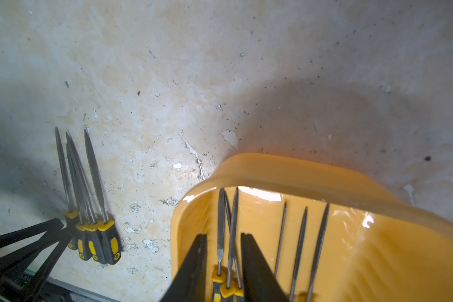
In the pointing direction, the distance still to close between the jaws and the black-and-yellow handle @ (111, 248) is 0.082 m.
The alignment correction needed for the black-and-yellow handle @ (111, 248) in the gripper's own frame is 0.145 m left and 0.126 m down.
